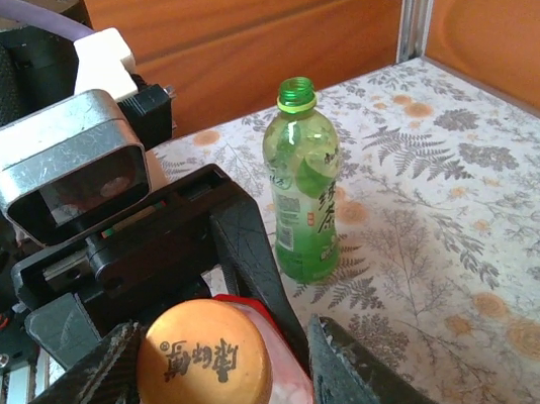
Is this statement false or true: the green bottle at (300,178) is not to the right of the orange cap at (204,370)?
false
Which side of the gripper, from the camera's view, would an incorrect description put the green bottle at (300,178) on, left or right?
left
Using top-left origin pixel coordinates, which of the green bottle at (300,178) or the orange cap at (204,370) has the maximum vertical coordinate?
the orange cap
